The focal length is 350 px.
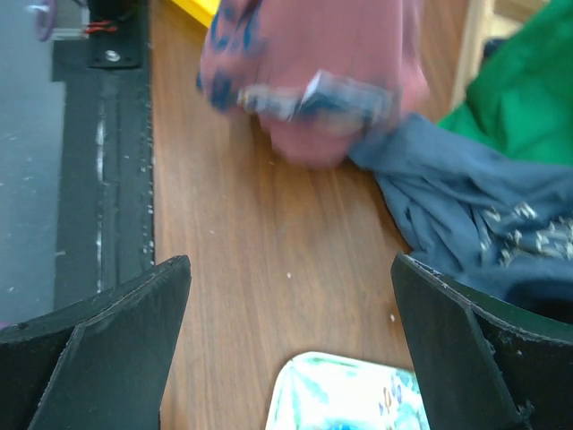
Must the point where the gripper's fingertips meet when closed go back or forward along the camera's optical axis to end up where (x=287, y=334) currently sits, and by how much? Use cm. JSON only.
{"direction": "forward", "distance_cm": 27.1}

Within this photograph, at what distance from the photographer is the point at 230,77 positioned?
0.32 m

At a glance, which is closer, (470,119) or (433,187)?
(433,187)

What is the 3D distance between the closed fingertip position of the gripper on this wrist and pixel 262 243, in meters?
0.30

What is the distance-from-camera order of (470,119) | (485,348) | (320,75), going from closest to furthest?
(485,348), (320,75), (470,119)

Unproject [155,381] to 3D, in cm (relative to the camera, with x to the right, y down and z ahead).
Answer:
(-4.5, 5.2, 11.3)

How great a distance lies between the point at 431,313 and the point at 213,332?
35.0cm

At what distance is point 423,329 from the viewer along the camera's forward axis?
0.11 metres

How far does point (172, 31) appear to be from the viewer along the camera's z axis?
51.2cm

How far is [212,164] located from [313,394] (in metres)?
0.31

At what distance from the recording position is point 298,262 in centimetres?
44.4

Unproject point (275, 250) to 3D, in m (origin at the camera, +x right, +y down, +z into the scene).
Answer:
(-0.023, 0.038, 0.445)

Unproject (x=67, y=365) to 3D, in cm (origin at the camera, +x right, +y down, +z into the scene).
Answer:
(-4.5, 2.9, 6.9)

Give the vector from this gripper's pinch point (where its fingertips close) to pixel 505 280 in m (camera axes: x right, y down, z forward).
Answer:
(0.188, 0.035, 0.158)

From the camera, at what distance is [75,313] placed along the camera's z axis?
85 mm

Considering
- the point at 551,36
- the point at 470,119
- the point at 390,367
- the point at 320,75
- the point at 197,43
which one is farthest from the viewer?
the point at 197,43

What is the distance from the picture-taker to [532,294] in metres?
0.28

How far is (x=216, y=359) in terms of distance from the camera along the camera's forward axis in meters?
0.41

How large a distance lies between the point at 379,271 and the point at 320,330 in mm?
106

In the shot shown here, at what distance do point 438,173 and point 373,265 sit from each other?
138 millimetres

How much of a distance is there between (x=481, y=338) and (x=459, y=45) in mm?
616

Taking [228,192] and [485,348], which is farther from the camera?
[228,192]

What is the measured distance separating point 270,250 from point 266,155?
13.0cm

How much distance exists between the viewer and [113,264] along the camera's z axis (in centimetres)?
41.6

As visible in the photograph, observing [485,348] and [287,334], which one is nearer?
[485,348]

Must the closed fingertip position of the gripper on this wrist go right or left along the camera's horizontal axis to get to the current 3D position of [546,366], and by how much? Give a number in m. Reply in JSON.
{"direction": "right", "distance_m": 0.044}

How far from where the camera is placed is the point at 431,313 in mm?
108
